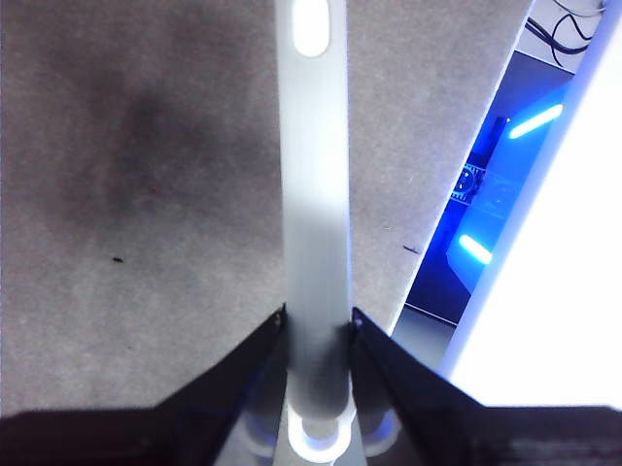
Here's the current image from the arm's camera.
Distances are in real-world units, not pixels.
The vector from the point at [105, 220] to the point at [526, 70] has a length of 93 centimeters.
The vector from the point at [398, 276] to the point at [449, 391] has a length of 15 centimeters.
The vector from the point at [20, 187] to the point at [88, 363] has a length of 10 centimeters.
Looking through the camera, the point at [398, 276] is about 24 centimeters away.
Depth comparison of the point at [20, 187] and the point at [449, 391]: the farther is the point at [20, 187].
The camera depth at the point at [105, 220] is 24 centimeters.
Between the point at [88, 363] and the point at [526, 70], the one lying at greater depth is the point at [526, 70].
